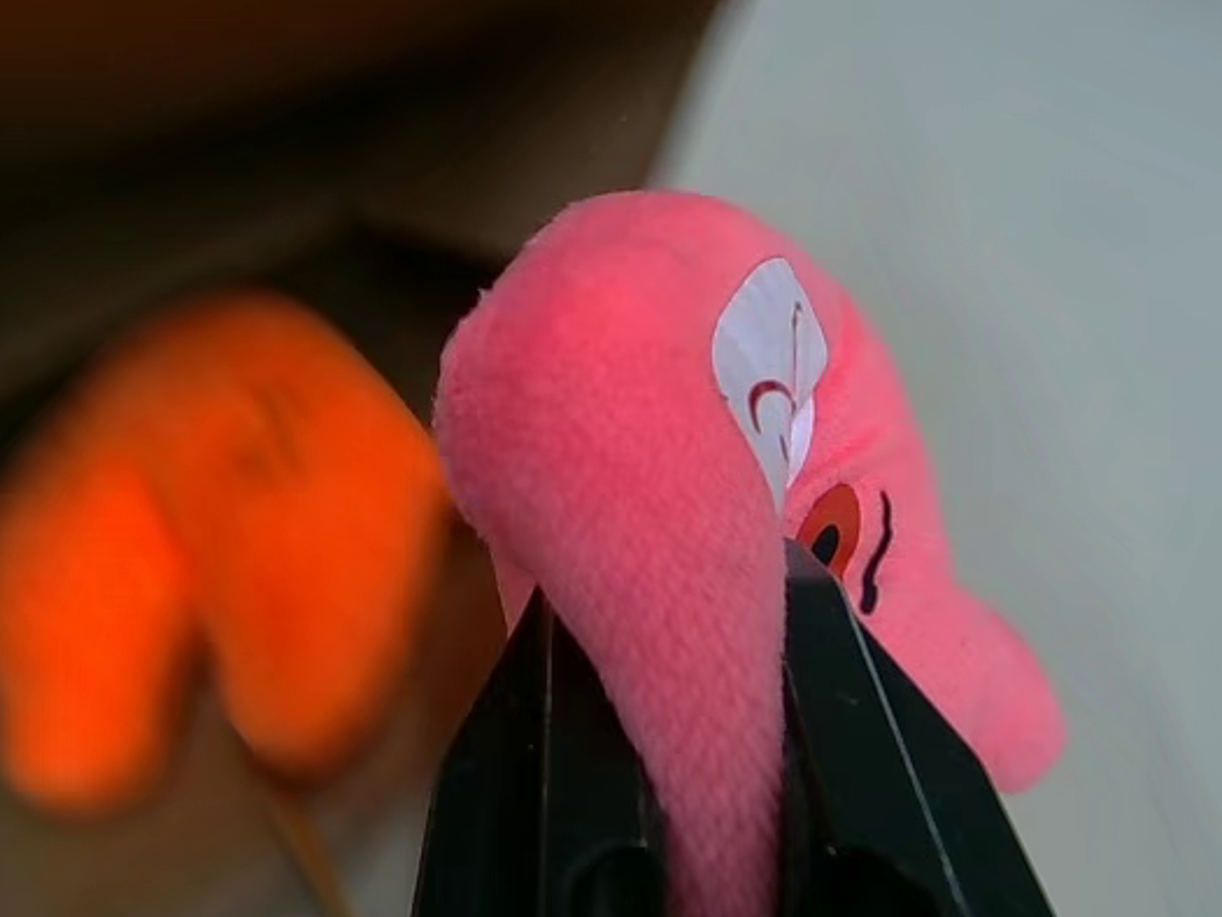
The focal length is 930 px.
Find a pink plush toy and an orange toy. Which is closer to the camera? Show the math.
Pink plush toy: at (669, 399), depth ≈ 6.7 cm
Orange toy: at (229, 492), depth ≈ 15.9 cm
Depths: 6.7 < 15.9
Closer to the camera: pink plush toy
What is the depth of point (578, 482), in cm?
6.4
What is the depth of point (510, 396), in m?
0.068
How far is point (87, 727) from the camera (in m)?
0.148
